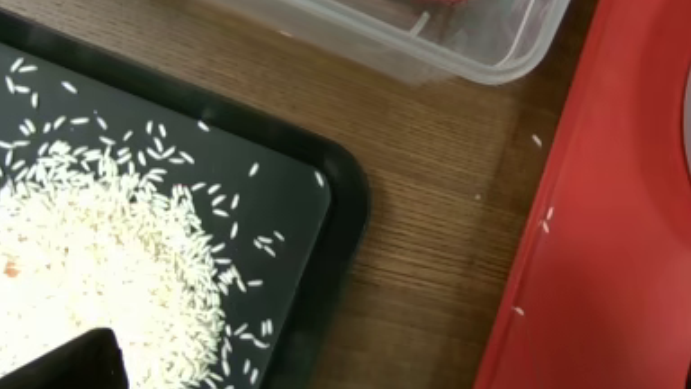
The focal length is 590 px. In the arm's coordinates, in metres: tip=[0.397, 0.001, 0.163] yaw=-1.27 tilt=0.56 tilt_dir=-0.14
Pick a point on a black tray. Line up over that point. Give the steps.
Black tray: pixel (332, 211)
Going straight down, the gripper lands at: (309, 243)
Offset right in the picture: about 0.010 m
Offset up in the picture: about 0.014 m
Picture right, in the arm's axes = (cos(yaw), sin(yaw)) = (cos(-1.27), sin(-1.27)) = (0.296, -0.955)
Picture up, in the arm's axes = (-sin(yaw), cos(yaw)) = (0.955, 0.296)
Move = offset right * picture right + offset up * picture up = 0.010 * (0.296, -0.955) + 0.014 * (0.955, 0.296) = (0.016, -0.005) m
Target = tip + move = (0.397, 0.001) + (0.016, -0.005) = (0.413, -0.004) m
Distance to move = sqrt(0.016^2 + (-0.005)^2) = 0.017 m
Lined up already (within 0.02 m)? 0.017 < 0.02, so yes
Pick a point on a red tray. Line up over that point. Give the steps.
Red tray: pixel (628, 276)
Going straight down, the gripper lands at: (309, 243)
Offset right in the picture: about 0.164 m
Offset up in the picture: about -0.022 m
Picture right, in the arm's axes = (cos(yaw), sin(yaw)) = (cos(-1.27), sin(-1.27)) = (0.296, -0.955)
Picture up, in the arm's axes = (-sin(yaw), cos(yaw)) = (0.955, 0.296)
Move = offset right * picture right + offset up * picture up = 0.164 * (0.296, -0.955) + (-0.022) * (0.955, 0.296) = (0.028, -0.163) m
Target = tip + move = (0.397, 0.001) + (0.028, -0.163) = (0.425, -0.162) m
Distance to move = sqrt(0.028^2 + (-0.163)^2) = 0.165 m
Lined up already (within 0.02 m)? 0.165 >= 0.02, so no
